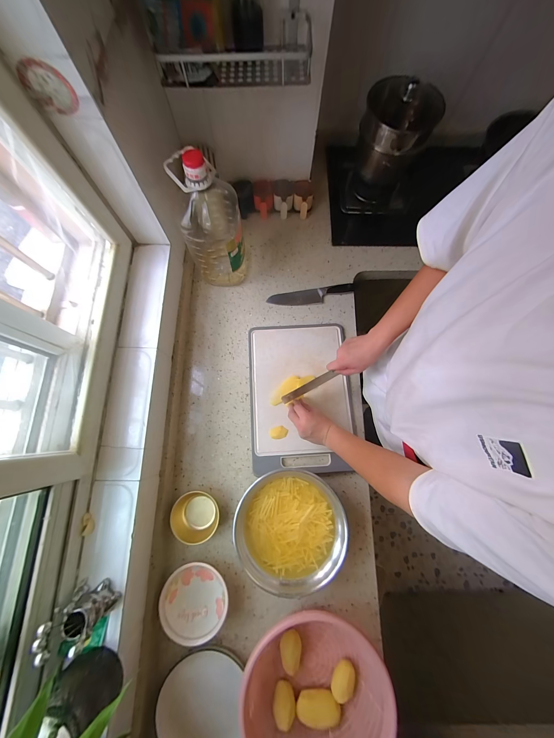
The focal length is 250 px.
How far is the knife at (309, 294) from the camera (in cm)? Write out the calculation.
Edge pixels: (267, 302), (354, 289)
Actual size across the line of sight ~ 27.9 cm
Size in pixels = sqrt((354 - 267)**2 + (302 - 289)**2) = 88 px
Distance = focal length * actual size / size in pixels = 250 * 27.9 / 88 = 79.3 cm
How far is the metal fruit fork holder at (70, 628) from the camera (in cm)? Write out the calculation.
Edge pixels: (113, 583), (33, 666)
Actual size across the line of sight ~ 19.7 cm
Size in pixels = sqrt((113 - 33)**2 + (666 - 583)**2) = 115 px
Distance = focal length * actual size / size in pixels = 250 * 19.7 / 115 = 42.8 cm
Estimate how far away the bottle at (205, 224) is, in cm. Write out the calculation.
Edge pixels: (189, 145), (228, 286)
Actual size across the line of sight ~ 38.8 cm
Size in pixels = sqrt((228 - 189)**2 + (286 - 145)**2) = 146 px
Distance = focal length * actual size / size in pixels = 250 * 38.8 / 146 = 66.4 cm
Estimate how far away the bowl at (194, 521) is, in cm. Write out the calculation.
Edge pixels: (194, 490), (194, 545)
Actual size across the line of sight ~ 13.7 cm
Size in pixels = 545 - 490 = 55 px
Distance = focal length * actual size / size in pixels = 250 * 13.7 / 55 = 62.3 cm
